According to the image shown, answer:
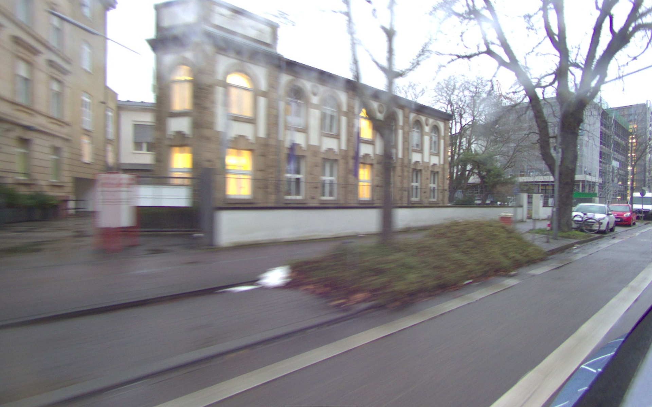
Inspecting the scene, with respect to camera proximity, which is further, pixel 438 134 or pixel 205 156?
pixel 438 134

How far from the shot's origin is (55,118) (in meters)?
19.6

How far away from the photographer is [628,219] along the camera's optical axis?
2230cm

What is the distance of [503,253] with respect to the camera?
8475 mm

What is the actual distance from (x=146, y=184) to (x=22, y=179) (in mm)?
11014

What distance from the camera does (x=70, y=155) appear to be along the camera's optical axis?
21421 mm

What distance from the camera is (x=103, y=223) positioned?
7971 millimetres

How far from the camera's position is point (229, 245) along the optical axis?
881 centimetres

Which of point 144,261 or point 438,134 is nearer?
point 144,261

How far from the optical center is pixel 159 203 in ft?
35.3

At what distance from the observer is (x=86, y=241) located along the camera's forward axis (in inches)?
361

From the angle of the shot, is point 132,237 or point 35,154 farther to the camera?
point 35,154

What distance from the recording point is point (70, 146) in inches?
842

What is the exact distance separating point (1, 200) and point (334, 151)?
14.4m

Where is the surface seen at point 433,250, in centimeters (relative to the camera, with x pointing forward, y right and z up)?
(712, 235, -104)

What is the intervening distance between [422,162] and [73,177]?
26.2m

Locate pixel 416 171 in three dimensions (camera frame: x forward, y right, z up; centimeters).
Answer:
(2507, 706, 205)

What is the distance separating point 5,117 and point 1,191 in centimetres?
444

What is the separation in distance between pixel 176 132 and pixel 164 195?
4972 mm

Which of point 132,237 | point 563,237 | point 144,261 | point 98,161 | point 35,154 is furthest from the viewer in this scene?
point 98,161

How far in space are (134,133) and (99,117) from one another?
13.6 ft

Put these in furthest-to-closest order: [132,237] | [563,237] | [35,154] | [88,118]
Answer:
1. [88,118]
2. [35,154]
3. [563,237]
4. [132,237]

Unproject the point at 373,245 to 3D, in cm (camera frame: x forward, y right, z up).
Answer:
(693, 107, -90)
